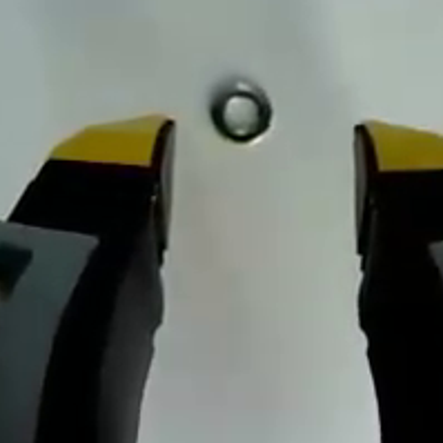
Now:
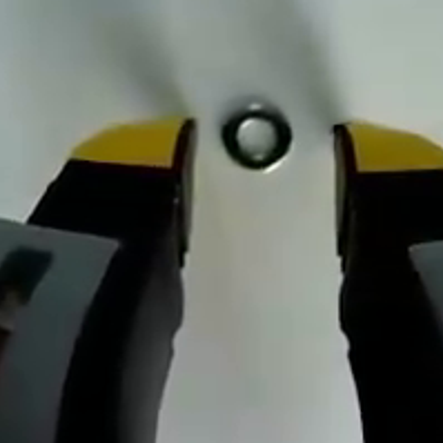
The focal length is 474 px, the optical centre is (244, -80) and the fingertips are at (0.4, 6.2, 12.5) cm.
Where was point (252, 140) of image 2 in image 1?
[237, 116]
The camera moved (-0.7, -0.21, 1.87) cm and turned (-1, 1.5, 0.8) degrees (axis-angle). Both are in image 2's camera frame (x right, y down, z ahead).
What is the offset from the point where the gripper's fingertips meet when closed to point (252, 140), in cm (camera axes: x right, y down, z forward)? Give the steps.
Same point in image 1: (237, 116)
Lens distortion: too large to triangulate
Depth by eye ≈ 12.1 cm
Right of the camera ≈ 0.2 cm
Down from the camera ≈ 6.1 cm
From the fingertips = (right, down, depth) - fingertips = (0.2, 6.1, 12.1) - (0.4, 6.2, 12.5) = (-0.2, -0.1, -0.4) cm
Would closing now pinch that exact spot? yes
